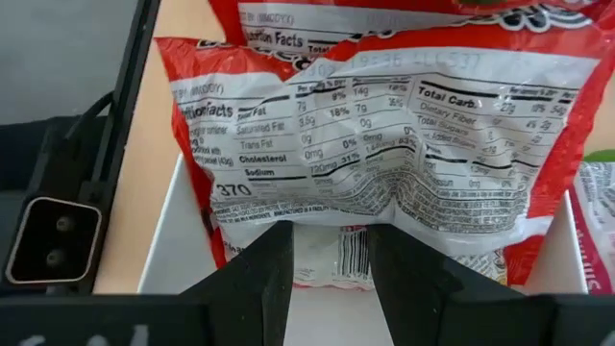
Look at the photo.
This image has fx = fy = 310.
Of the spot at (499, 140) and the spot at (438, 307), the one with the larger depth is the spot at (499, 140).
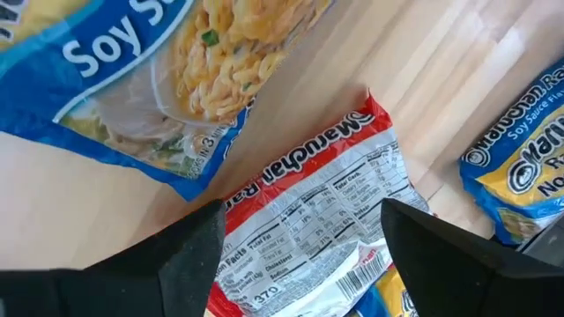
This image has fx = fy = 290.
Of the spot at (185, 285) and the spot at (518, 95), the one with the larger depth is the spot at (518, 95).
